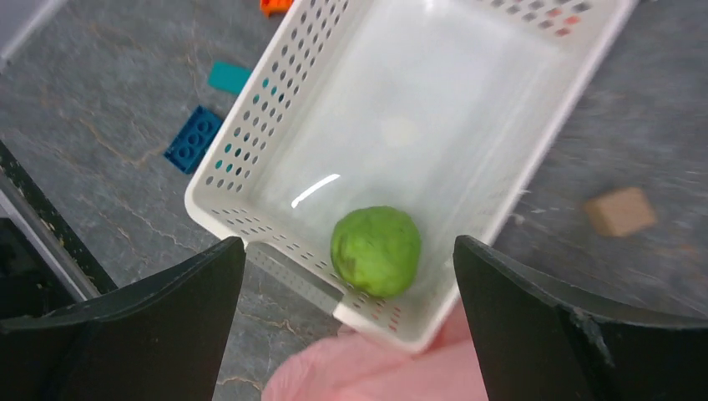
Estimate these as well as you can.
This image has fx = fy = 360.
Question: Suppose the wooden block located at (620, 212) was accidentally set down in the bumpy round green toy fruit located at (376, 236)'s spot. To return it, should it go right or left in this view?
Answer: right

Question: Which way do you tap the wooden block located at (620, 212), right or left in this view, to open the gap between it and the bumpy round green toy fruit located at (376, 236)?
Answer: right

